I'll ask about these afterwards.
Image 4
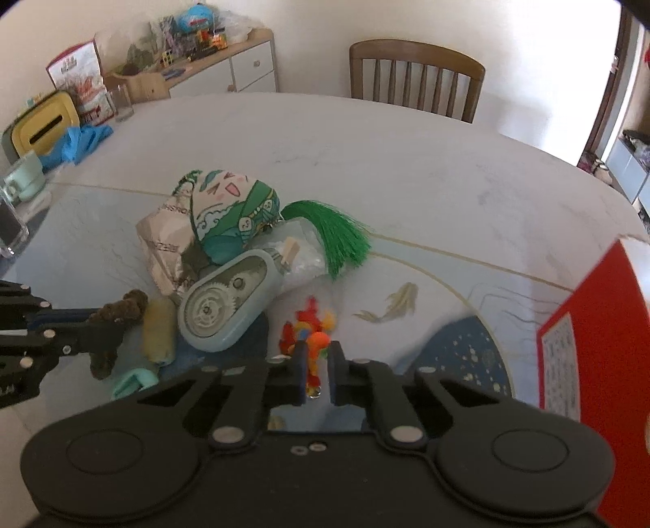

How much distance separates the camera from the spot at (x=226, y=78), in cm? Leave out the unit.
74

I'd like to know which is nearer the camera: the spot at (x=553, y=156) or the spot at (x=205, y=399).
spot at (x=205, y=399)

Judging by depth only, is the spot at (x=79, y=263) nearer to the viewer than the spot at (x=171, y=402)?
no

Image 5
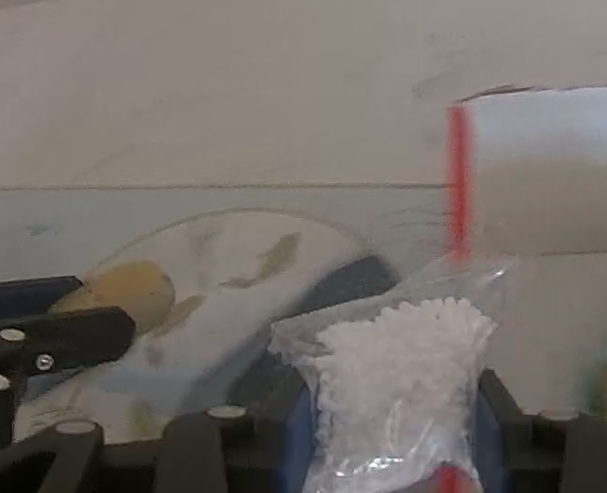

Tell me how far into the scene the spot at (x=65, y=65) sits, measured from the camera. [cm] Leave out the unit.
64

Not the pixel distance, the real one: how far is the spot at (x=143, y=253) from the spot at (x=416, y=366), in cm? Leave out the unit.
33

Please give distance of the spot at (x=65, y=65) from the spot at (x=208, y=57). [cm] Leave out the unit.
17

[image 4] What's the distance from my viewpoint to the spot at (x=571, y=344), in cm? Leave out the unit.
14

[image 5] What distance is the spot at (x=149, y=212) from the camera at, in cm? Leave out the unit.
46

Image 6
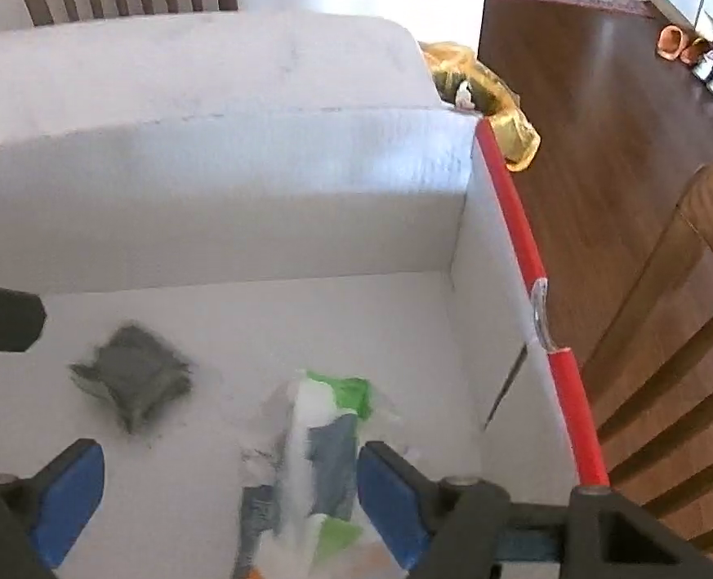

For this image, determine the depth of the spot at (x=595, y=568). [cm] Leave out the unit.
7

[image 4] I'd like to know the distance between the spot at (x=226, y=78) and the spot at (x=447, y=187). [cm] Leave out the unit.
80

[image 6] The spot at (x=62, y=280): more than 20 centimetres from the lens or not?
yes

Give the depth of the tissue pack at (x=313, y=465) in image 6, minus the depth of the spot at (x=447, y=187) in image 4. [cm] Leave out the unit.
-7

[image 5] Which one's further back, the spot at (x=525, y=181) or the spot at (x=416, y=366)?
spot at (x=525, y=181)

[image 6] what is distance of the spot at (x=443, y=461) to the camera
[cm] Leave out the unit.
27

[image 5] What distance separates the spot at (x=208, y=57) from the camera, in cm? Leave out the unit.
57

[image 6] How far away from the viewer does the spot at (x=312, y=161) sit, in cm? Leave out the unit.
27

